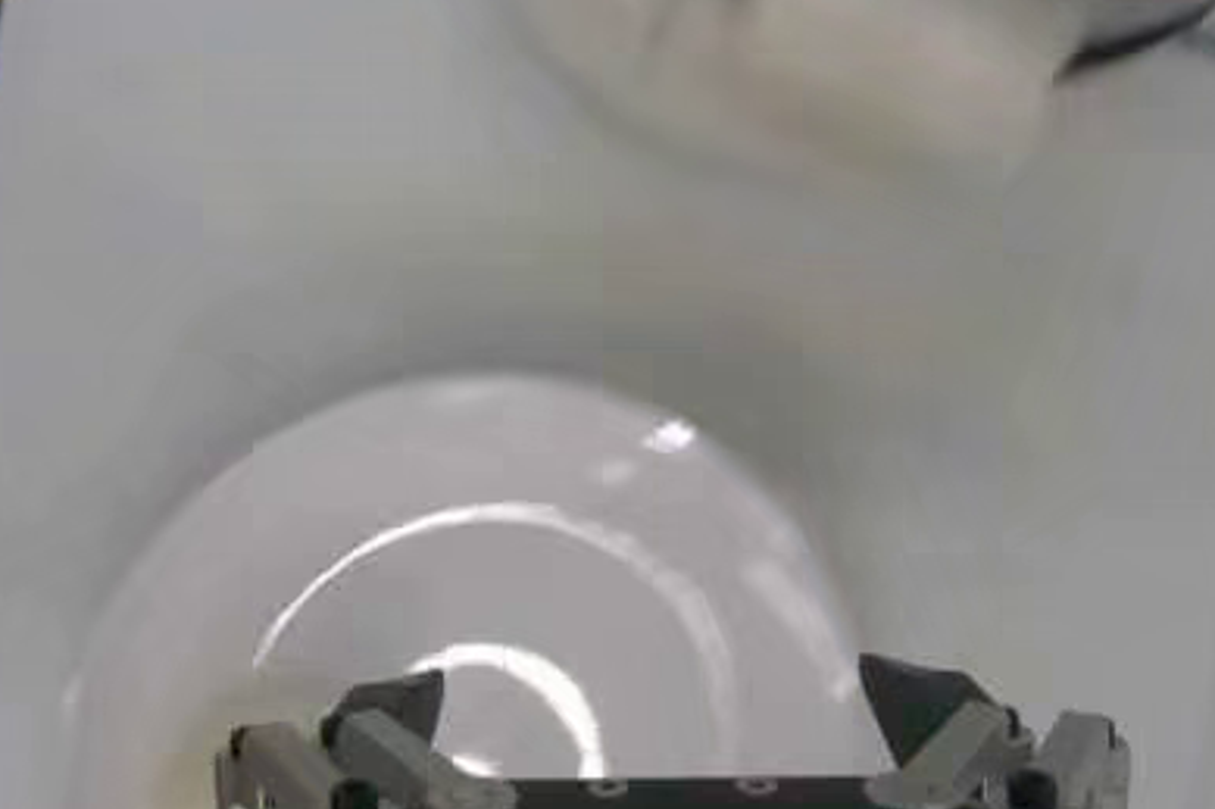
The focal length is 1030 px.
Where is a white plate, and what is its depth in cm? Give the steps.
Position in the image: (501, 529)
Edges: (66, 782), (792, 521)
Size in the image = √((792 − 66)² + (782 − 521)²) = 771 px
Real size ≈ 28.5 cm
Depth = focal length × real size / size in the image = 1030 × 28.5 / 771 = 38.1 cm
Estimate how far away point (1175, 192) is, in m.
0.49
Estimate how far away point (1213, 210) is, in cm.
49.6
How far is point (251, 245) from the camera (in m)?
0.38
